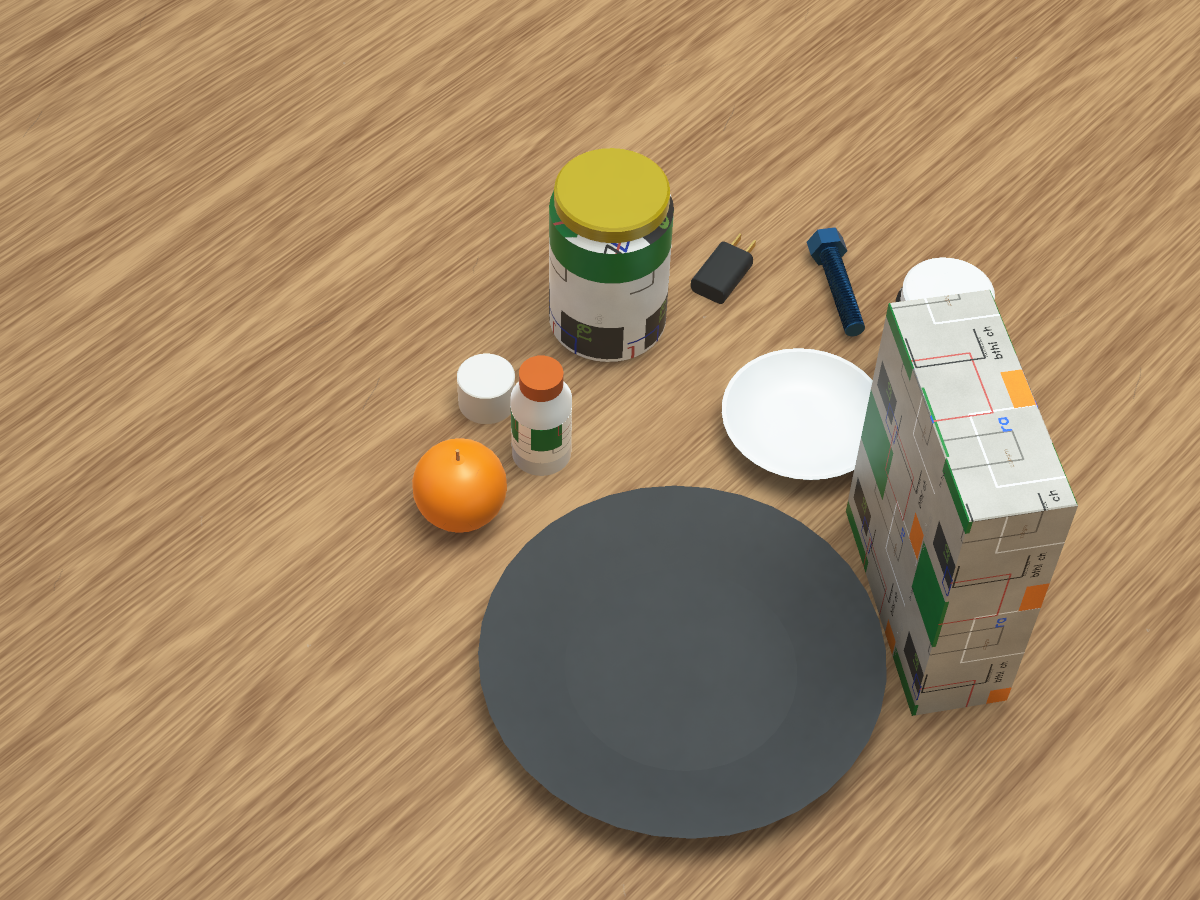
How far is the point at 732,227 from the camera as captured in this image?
1.561 metres

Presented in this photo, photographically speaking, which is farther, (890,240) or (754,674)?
(890,240)

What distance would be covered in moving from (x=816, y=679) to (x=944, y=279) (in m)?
0.292

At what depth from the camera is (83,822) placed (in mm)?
1249

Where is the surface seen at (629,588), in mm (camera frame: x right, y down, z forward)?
(20, 93, 1356)

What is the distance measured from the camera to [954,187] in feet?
5.223

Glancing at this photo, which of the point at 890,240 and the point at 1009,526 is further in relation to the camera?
the point at 890,240

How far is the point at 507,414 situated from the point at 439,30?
1.363 ft

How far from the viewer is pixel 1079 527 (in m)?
1.398

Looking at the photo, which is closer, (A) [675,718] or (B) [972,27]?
(A) [675,718]

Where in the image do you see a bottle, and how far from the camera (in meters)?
(541, 417), 1.364 meters

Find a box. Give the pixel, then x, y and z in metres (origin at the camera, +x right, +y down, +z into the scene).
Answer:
[956,501], at (0.203, 0.029, 1.145)

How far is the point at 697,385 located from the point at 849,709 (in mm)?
292

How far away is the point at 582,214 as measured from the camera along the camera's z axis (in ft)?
4.499

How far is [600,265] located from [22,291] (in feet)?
1.475

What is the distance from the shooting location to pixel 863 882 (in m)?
1.236

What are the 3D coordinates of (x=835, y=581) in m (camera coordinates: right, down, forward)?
(0.157, 0.088, 1.344)

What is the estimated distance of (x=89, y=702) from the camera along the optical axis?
130.0 cm

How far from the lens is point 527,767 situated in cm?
125.2
